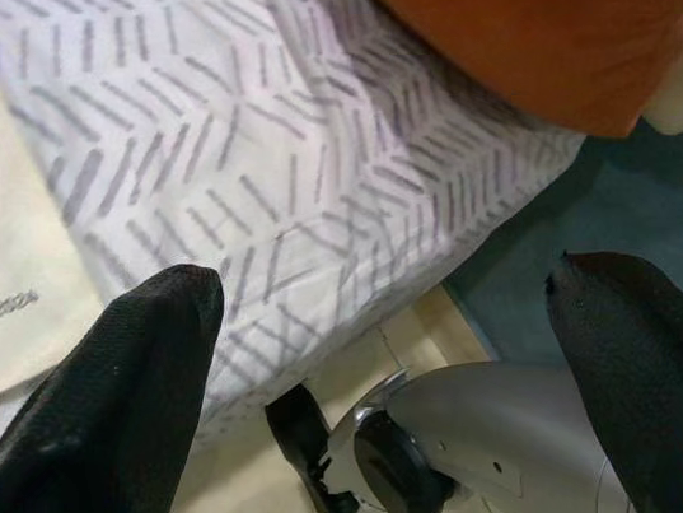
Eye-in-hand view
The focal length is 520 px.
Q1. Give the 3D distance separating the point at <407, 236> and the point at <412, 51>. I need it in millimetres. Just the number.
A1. 133

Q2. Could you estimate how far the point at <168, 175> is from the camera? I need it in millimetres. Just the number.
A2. 250

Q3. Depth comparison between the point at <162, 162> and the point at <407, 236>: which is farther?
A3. point at <407, 236>

